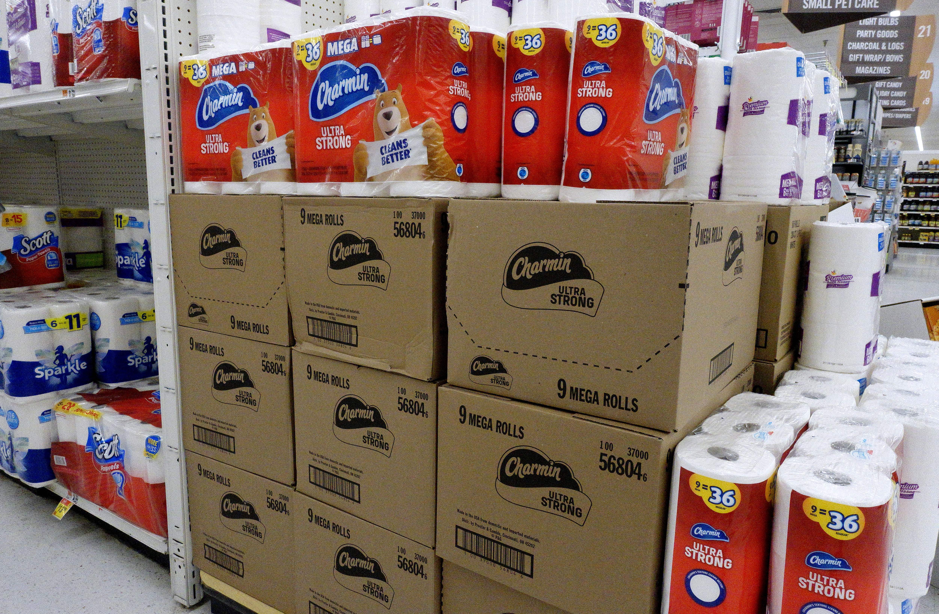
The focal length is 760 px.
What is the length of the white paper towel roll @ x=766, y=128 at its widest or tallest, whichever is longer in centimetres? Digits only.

27

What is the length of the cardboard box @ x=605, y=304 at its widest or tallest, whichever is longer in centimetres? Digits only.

44

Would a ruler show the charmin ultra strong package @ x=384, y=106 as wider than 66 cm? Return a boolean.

False

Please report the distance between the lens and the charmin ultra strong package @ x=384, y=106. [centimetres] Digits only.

124

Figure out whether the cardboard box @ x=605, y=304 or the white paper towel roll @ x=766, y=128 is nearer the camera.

cardboard box

